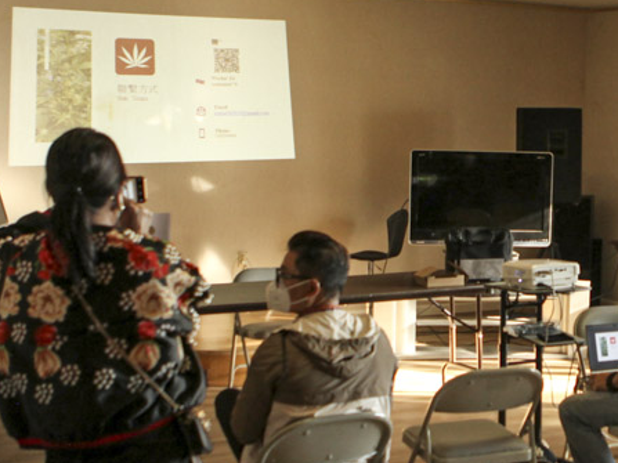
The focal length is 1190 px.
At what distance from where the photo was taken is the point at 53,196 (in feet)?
8.66

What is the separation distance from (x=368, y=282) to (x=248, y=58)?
3.65 metres

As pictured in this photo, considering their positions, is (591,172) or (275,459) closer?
(275,459)

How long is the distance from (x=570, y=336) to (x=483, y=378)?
45.4 inches

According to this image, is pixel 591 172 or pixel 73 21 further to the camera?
pixel 591 172

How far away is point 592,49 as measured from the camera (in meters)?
10.5

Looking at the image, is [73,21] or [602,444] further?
[73,21]

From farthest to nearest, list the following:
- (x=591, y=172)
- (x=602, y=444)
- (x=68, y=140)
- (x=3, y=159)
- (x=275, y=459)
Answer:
(x=591, y=172) → (x=3, y=159) → (x=602, y=444) → (x=275, y=459) → (x=68, y=140)

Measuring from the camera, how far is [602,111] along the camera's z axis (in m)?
10.4

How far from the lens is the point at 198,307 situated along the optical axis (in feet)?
9.57

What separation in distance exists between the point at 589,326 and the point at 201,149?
4771 millimetres

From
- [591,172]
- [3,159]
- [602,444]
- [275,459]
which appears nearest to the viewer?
[275,459]

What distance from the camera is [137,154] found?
896 cm

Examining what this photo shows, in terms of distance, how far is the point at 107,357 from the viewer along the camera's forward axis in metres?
2.66

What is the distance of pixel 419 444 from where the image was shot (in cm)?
433

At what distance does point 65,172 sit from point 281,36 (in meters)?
6.87

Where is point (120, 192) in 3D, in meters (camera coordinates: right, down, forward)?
(-0.41, -0.08, 2.77)

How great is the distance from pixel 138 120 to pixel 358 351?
5.52 meters

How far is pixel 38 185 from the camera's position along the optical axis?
878cm

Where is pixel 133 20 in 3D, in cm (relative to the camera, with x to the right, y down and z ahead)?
(-123, -150, 891)

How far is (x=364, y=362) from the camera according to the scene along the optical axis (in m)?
3.75

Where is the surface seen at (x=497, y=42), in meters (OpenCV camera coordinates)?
(1.60, -1.62, 10.19)

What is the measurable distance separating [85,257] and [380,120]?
7.31 metres
